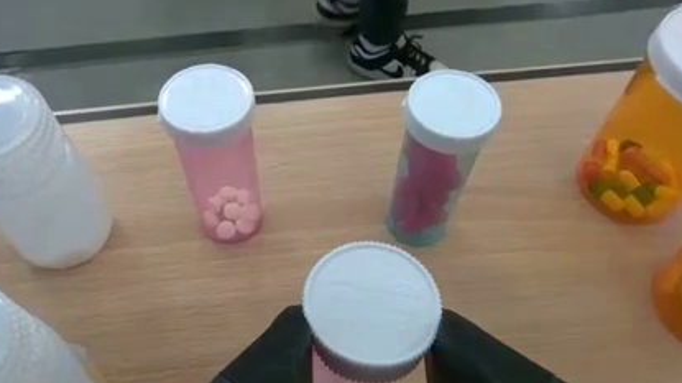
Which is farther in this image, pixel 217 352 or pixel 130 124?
pixel 130 124

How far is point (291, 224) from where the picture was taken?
0.196m

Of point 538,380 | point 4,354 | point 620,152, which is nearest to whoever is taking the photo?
point 538,380

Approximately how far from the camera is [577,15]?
1.711 m

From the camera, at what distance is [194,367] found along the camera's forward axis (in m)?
0.163

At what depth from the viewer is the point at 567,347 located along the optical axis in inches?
6.84

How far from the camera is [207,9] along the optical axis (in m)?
1.711

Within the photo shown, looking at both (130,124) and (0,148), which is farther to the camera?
(130,124)

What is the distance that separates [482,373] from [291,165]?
14.8 centimetres

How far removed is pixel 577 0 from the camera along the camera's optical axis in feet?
5.755

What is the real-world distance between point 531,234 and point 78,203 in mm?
158

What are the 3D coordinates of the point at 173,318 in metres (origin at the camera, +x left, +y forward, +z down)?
(0.056, 0.172, 0.042)

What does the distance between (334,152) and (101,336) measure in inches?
4.34

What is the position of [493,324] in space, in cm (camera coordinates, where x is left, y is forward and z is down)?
(-5.1, 17.7, 4.5)

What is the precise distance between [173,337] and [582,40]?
1738mm

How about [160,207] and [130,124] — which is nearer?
[160,207]

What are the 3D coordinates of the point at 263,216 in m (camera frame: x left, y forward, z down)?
(0.029, 0.198, 0.009)

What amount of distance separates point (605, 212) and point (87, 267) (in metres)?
0.191

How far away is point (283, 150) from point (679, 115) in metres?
0.135

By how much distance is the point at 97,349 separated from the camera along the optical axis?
0.541 ft

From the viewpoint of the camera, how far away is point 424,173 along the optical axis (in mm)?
161

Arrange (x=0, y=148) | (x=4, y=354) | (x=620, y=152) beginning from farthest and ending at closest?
(x=620, y=152) → (x=0, y=148) → (x=4, y=354)

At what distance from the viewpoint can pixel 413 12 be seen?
1705 mm
